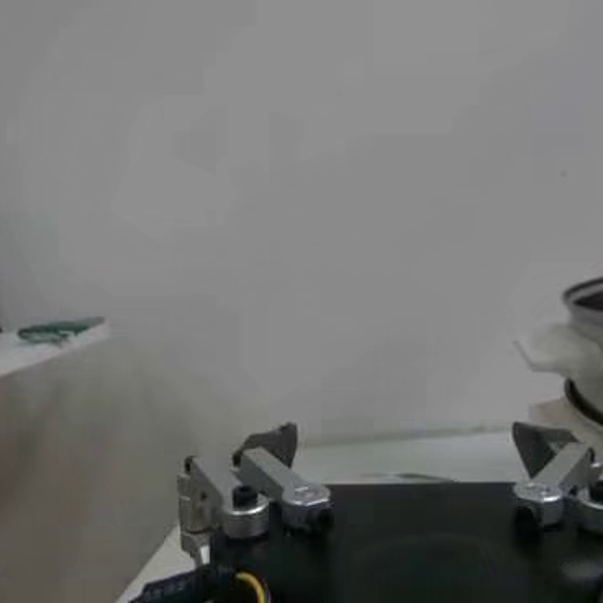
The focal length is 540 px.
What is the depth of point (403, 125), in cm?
67.4
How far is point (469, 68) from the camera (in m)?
0.656
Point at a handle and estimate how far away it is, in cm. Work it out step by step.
Location: (557, 351)
Edge pixels: (520, 350), (602, 350)
Span in the image = 602 − 520 = 82 px
Real span ≈ 5.5 cm
Distance = focal length × real span / span in the image = 540 × 5.5 / 82 = 36.2 cm
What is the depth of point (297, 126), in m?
0.687
